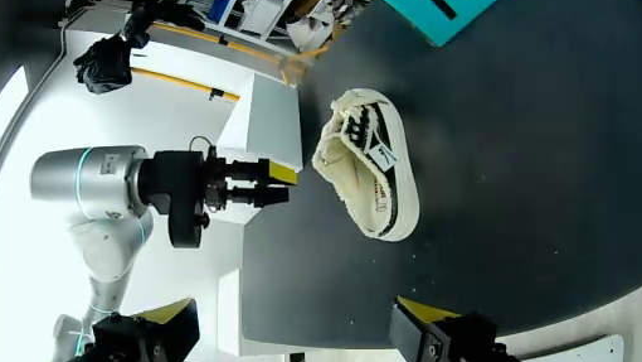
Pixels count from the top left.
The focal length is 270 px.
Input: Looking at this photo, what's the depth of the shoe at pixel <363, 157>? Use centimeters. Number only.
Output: 31.0
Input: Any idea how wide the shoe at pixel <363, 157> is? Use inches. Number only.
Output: 4.5
